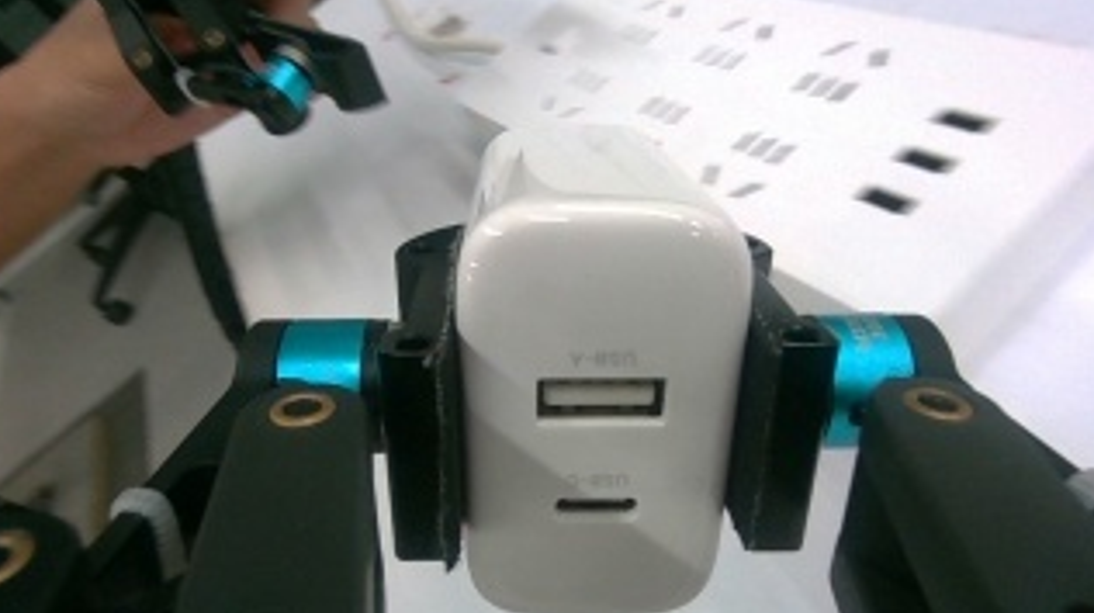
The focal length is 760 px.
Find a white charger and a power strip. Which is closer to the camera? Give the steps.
White charger: at (604, 254), depth ~ 8.3 cm
Power strip: at (891, 136), depth ~ 18.8 cm
Depths: 8.3 < 18.8
Closer: white charger
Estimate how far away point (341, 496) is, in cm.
6.3
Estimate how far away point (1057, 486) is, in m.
0.064
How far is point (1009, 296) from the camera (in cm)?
16.9
